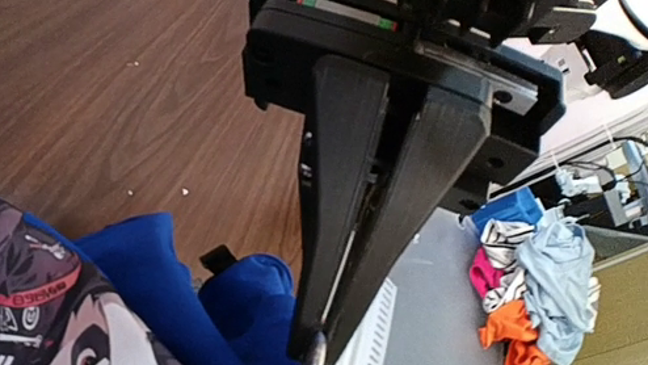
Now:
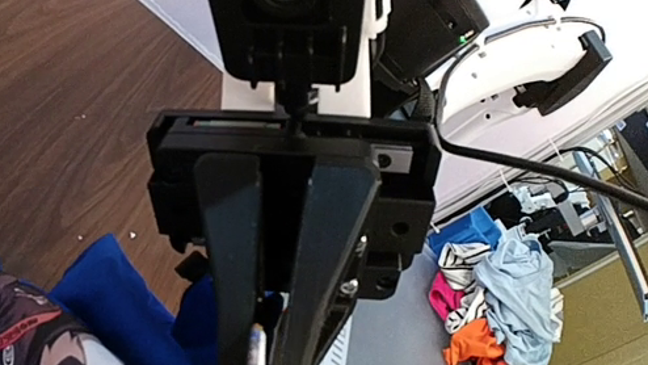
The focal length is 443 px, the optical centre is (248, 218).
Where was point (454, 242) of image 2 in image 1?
[498, 219]
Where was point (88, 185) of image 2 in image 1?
[140, 137]
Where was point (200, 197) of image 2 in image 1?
moved
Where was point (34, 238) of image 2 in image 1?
[82, 191]
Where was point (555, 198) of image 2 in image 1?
[603, 186]
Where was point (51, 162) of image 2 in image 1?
[102, 110]
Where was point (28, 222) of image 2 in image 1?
[75, 174]
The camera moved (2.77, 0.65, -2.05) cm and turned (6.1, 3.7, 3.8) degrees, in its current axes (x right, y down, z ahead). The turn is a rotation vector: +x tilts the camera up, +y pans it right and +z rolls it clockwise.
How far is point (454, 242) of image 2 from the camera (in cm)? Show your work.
In image 1: (498, 219)
Lens distortion: too large to triangulate
Depth by eye ≈ 85.4 cm
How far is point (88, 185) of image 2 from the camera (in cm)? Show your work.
In image 1: (140, 137)
Lens distortion: too large to triangulate
Depth by eye ≈ 41.1 cm
